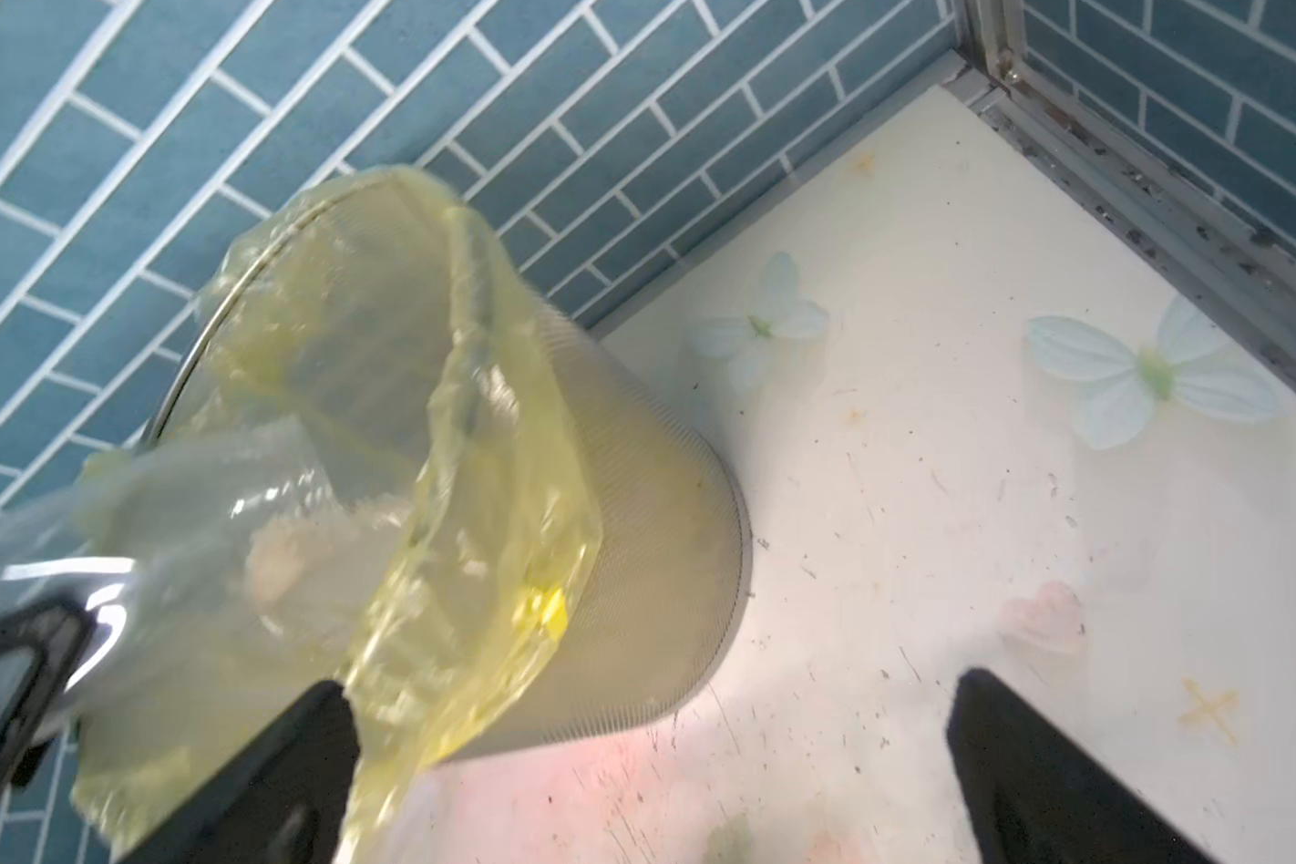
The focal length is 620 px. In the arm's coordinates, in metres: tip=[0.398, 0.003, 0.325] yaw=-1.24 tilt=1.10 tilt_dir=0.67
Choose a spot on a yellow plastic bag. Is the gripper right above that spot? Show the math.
Yellow plastic bag: at (454, 404)
Spot straight below the gripper: (969, 732)
Gap right in the image ≈ -0.083 m
Gap up in the image ≈ 0.077 m
Image right, in the arm's axes = (cos(yaw), sin(yaw)) = (cos(-1.24), sin(-1.24)) = (0.325, -0.946)
Image up, in the arm's axes = (-sin(yaw), cos(yaw)) = (0.946, 0.325)
Move = gap right × image right + gap up × image up = -0.083 × (0.325, -0.946) + 0.077 × (0.946, 0.325) = (0.046, 0.104) m
Goal = tip + move = (0.398, 0.003) + (0.046, 0.104) = (0.444, 0.107) m
Distance to move = √(0.046² + 0.104²) = 0.114 m
Lined up (within 0.02 m)? 0.114 ≥ 0.02, so no
